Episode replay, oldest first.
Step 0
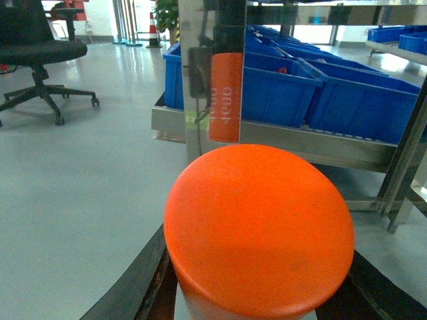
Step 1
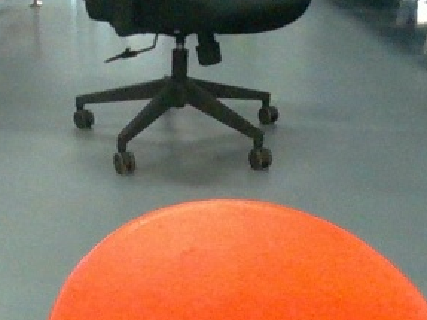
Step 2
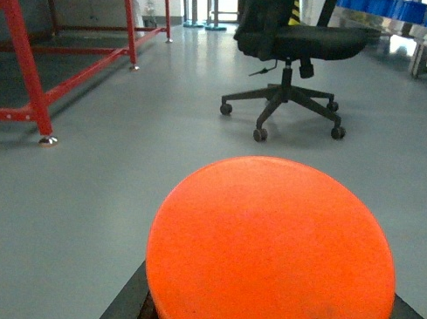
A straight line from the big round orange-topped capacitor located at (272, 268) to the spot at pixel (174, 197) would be 0.024 m long.
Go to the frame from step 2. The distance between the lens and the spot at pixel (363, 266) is 0.061 m.
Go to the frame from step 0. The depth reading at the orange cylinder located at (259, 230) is 0.064 m.
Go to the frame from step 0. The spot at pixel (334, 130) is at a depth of 0.889 m.
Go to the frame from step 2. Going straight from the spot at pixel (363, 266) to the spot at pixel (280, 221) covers 0.017 m.
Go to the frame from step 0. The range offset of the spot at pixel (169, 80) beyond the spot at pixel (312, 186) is 0.752 m.
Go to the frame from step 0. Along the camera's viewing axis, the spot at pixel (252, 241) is 0.063 m out.
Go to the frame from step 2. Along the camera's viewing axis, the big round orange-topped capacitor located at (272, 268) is 0.061 m out.
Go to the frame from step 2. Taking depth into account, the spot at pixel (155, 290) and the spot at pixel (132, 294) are 0.013 m apart.
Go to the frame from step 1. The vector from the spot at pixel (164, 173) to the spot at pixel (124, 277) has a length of 1.519 m.
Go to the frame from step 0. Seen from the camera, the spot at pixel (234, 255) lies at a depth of 0.062 m.
